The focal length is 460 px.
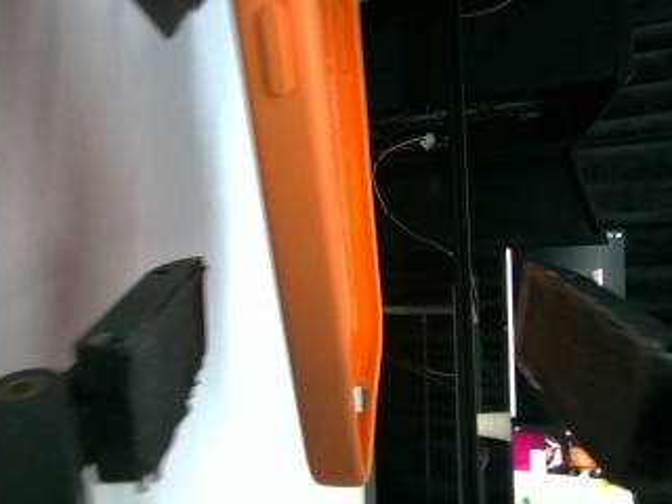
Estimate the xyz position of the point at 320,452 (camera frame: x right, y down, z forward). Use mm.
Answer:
(-4, 46, 104)

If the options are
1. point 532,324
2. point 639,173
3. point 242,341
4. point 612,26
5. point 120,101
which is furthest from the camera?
point 639,173

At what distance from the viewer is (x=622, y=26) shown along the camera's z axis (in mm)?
1245

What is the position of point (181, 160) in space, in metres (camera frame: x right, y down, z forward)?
(-0.062, -0.037, 0.181)

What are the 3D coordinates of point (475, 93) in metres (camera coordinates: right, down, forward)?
(0.407, -0.464, 1.351)

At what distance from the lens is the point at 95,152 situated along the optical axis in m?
0.139

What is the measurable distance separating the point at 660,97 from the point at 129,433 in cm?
241.5

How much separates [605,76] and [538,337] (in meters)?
1.433

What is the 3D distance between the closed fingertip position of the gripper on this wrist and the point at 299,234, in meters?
0.039

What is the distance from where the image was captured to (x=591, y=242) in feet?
5.407

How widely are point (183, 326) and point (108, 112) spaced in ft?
0.330

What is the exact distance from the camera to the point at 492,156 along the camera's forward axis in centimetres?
181.5

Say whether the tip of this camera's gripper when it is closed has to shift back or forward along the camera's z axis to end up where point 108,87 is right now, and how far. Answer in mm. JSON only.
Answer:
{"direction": "forward", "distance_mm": 32}

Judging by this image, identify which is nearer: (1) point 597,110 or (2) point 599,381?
(2) point 599,381

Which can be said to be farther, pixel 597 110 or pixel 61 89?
pixel 597 110

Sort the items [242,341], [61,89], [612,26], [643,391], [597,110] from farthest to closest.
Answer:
1. [597,110]
2. [612,26]
3. [242,341]
4. [61,89]
5. [643,391]

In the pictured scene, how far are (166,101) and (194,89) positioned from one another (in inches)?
0.89

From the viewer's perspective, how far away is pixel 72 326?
0.128 m

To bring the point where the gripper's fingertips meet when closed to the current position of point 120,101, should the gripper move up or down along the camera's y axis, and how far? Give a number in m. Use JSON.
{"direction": "up", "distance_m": 0.059}

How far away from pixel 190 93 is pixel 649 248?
226.4 cm

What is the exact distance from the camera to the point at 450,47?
1.257 metres

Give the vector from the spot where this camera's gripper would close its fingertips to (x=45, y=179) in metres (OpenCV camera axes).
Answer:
(-0.084, -0.029, 0.009)

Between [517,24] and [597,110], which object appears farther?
[597,110]

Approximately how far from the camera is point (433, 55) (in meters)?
1.324

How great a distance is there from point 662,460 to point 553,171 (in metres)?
1.880

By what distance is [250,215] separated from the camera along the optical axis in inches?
9.27

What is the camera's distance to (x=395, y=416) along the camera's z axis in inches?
85.04
